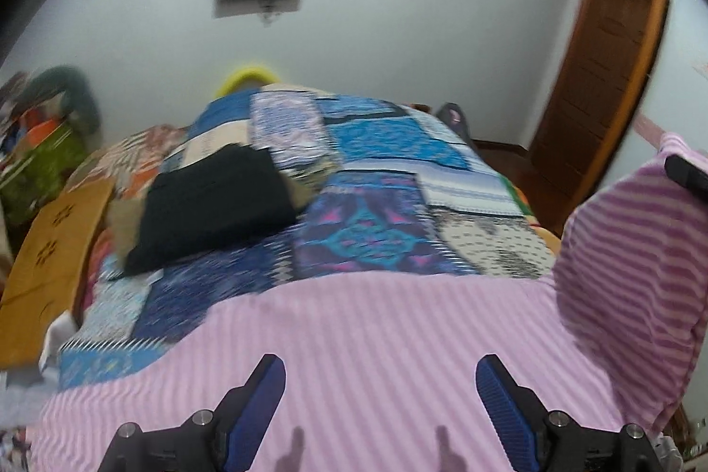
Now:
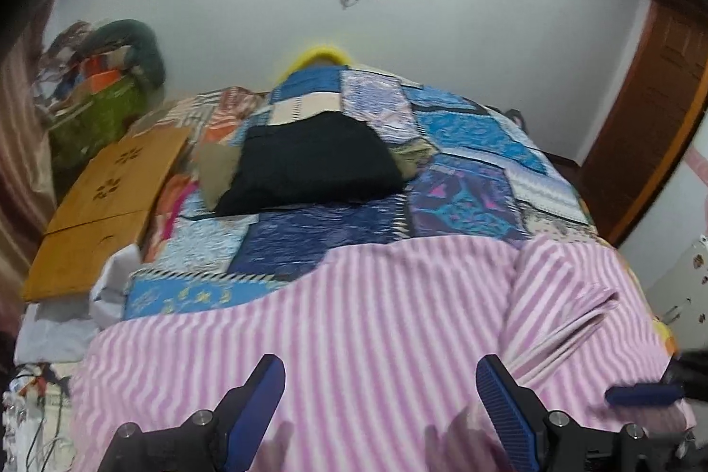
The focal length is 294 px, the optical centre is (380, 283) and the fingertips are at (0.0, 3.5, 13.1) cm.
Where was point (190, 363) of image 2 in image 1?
[103, 430]
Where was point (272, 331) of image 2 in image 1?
[159, 397]
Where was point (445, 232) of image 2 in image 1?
[332, 265]
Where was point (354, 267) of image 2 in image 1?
[229, 324]
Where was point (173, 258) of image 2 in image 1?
[91, 327]
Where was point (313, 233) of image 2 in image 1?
[205, 285]
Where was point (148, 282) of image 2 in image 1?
[72, 354]
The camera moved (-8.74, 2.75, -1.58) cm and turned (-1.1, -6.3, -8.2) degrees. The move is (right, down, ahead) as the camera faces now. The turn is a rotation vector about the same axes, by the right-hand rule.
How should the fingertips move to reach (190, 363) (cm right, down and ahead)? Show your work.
Same point in image 1: (103, 430)
Lens distortion: too large to triangulate
Depth by eye ~ 17.5 cm
Right of the camera ~ -13.8 cm
Down from the camera ~ 5.8 cm
Offset = (right, down, depth) - fingertips = (-13.8, 5.8, 17.5) - (0.0, 3.5, 13.1) = (-13.8, 2.3, 4.4) cm
Would the fingertips close on that exact spot? no
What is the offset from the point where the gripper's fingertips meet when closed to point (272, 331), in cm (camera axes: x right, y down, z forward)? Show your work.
Same point in image 1: (159, 397)
Lens distortion: too large to triangulate
Depth by eye ~ 20.9 cm
Right of the camera ~ -8.2 cm
Down from the camera ~ 3.7 cm
Offset = (right, down, depth) - fingertips = (-8.2, 3.7, 20.9) - (0.0, 3.5, 13.1) = (-8.2, 0.2, 7.8) cm
Would the fingertips close on that exact spot? no
